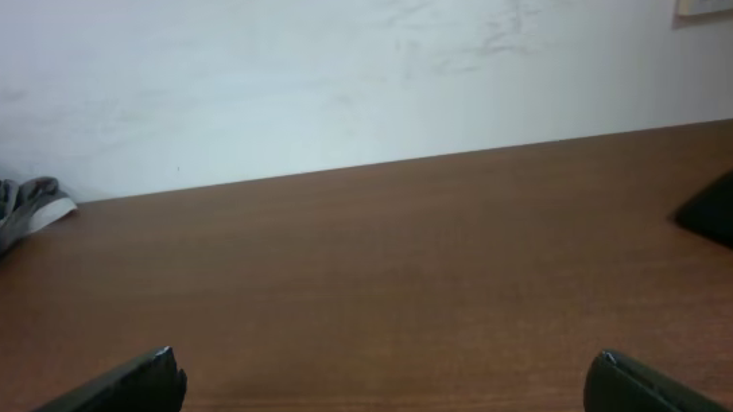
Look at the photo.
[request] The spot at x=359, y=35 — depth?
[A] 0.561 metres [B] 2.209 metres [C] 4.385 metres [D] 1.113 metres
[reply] A
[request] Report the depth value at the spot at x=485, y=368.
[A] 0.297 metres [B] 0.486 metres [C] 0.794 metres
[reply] A
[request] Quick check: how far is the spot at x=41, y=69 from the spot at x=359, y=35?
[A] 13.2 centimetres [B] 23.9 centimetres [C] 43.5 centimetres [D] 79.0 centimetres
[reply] C
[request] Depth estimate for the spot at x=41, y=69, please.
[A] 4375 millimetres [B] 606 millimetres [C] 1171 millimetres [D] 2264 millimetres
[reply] B
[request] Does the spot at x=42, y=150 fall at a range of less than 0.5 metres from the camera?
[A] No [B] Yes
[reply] A
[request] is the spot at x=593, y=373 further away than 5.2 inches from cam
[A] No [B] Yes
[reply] A
